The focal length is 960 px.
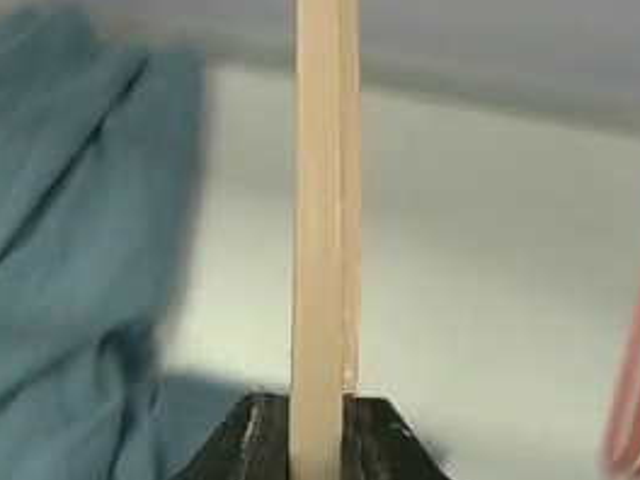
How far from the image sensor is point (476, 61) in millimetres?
678

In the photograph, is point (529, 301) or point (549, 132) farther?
point (549, 132)

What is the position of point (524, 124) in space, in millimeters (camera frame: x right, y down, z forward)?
(141, -79, 665)

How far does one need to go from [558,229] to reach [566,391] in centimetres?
11.3

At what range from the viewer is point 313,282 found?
0.12 meters

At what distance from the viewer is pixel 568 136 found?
65.8 cm

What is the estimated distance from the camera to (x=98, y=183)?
0.63 meters

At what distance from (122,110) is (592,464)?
38.2 centimetres

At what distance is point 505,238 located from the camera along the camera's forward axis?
2.029 feet

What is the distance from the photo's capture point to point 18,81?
0.66 m

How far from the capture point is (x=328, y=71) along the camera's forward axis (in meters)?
0.13

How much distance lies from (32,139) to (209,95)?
5.11 inches

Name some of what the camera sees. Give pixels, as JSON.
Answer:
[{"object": "hanger", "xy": [318, 69]}]

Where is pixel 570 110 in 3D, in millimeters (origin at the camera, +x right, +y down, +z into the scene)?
(175, -90, 670)

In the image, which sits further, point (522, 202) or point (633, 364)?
point (522, 202)

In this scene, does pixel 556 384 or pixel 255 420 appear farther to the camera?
pixel 556 384

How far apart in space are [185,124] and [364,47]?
14.2 cm

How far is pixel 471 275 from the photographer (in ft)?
1.99
